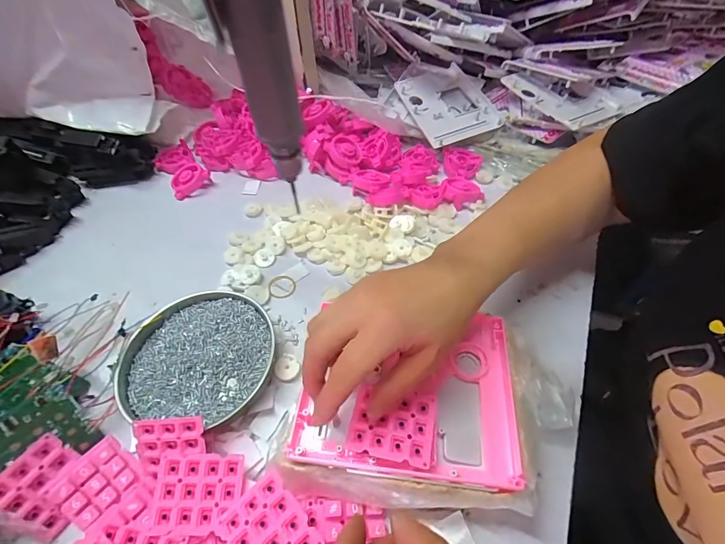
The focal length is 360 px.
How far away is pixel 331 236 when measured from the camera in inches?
16.54

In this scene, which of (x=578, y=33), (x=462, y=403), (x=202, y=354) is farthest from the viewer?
(x=578, y=33)

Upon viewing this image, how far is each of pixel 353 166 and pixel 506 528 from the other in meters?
0.418

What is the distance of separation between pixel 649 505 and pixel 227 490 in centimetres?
47.2

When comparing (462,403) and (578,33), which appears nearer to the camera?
(462,403)

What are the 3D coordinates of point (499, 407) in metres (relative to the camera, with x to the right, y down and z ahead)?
(0.107, 0.106, 0.281)

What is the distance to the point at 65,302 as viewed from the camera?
38.3 cm

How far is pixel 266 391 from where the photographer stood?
32.5 centimetres

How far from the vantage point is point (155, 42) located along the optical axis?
67.0 cm

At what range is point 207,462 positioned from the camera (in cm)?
26.6

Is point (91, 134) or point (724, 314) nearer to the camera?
point (724, 314)

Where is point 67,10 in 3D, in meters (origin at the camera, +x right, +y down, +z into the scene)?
(-0.337, -0.299, 0.411)

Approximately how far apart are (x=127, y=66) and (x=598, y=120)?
634 millimetres

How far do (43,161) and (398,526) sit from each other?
610 millimetres

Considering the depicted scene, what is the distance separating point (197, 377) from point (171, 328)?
60 mm

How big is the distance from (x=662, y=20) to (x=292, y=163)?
0.694 meters

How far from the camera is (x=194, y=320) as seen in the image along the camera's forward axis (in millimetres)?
354

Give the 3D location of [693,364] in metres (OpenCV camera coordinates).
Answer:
(0.179, 0.050, 0.194)

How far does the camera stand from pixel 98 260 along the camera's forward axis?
428 mm

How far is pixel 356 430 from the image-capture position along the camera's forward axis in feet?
0.859

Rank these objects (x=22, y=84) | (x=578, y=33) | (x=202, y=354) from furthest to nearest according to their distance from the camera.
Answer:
(x=578, y=33) → (x=22, y=84) → (x=202, y=354)

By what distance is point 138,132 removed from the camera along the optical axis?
1.575 ft

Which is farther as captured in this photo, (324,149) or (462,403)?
(324,149)
